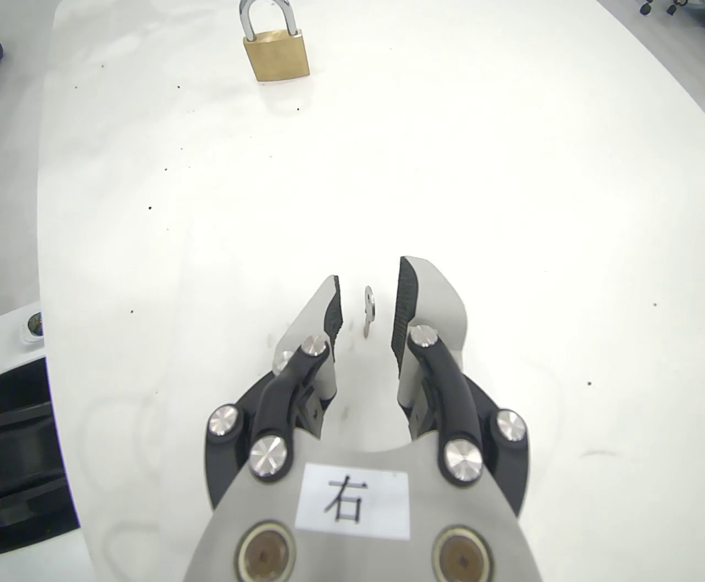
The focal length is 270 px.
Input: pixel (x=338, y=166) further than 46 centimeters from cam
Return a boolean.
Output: false
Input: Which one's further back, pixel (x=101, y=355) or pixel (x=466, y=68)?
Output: pixel (x=466, y=68)
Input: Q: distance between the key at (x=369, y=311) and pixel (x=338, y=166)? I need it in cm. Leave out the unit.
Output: 10.8
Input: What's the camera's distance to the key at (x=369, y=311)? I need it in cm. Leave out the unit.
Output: 15.8
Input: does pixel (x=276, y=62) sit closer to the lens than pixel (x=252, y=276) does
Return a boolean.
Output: false
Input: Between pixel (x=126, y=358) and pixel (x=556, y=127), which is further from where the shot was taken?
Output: pixel (x=556, y=127)
